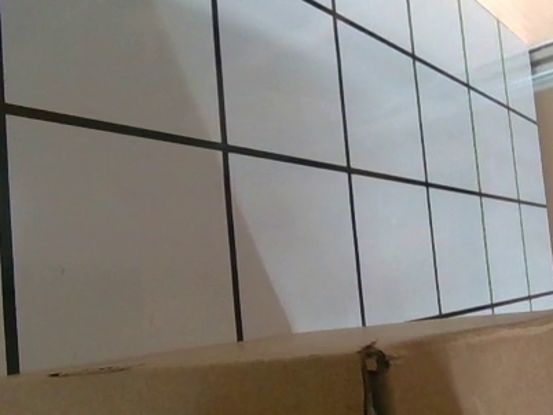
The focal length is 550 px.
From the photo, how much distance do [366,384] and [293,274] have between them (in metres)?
0.212

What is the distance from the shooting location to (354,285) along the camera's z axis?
12.67 inches

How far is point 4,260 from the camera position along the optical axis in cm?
18.4

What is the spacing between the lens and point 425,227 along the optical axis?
0.398 meters

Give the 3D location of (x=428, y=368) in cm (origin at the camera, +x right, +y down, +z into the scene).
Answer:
(2.3, 2.5, 8.0)

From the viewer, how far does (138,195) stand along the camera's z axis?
0.225m

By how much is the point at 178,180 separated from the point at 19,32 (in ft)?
0.259

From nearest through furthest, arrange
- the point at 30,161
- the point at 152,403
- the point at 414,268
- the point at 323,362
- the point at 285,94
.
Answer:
the point at 323,362, the point at 152,403, the point at 30,161, the point at 285,94, the point at 414,268

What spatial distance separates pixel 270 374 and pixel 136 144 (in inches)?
6.45

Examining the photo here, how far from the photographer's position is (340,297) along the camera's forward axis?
0.310m

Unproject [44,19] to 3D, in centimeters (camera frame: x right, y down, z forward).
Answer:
(-8.4, -6.8, 21.0)

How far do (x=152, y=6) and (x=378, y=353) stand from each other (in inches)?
8.45

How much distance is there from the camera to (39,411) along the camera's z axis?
0.133m

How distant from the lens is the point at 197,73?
0.259 meters

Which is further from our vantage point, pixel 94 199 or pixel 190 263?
pixel 190 263

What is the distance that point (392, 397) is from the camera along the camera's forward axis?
7.2cm

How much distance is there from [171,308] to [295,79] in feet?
0.499

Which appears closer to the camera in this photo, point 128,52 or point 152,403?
point 152,403

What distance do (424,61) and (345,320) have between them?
23.4cm

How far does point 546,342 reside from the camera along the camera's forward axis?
0.119 meters

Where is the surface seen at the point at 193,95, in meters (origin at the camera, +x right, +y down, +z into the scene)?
(-0.037, -0.051, 0.256)

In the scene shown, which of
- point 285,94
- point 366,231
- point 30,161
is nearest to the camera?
point 30,161

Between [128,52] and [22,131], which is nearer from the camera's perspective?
[22,131]
